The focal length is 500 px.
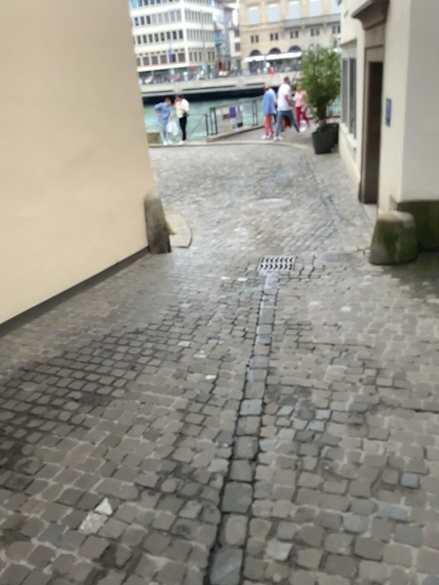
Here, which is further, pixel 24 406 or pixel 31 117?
pixel 31 117

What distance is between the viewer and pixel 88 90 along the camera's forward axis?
477 cm

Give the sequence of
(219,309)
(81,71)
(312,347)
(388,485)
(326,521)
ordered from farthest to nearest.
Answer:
1. (81,71)
2. (219,309)
3. (312,347)
4. (388,485)
5. (326,521)

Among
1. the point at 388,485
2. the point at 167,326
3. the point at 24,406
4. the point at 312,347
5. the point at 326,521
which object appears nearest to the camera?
the point at 326,521

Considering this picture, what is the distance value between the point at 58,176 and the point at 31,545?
10.4ft

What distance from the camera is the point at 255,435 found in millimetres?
2573

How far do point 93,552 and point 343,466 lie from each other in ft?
3.68

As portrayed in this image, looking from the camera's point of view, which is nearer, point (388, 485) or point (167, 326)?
point (388, 485)

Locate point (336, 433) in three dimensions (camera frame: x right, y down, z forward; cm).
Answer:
(59, 71, 252)

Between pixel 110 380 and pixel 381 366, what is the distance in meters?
1.70

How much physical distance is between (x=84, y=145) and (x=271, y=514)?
12.5 ft

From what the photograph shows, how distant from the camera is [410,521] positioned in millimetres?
1933

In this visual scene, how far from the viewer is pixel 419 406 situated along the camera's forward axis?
266 cm

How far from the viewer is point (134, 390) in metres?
3.06

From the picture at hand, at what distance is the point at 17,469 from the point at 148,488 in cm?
68

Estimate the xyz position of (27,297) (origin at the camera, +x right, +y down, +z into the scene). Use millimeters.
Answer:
(-1594, 44, 4128)

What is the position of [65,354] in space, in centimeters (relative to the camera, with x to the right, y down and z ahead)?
(-109, 44, 354)

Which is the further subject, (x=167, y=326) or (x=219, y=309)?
(x=219, y=309)

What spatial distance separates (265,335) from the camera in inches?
145

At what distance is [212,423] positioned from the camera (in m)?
2.70

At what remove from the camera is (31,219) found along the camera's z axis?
13.4 feet

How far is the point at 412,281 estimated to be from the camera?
444cm

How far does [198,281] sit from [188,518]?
3.03 metres
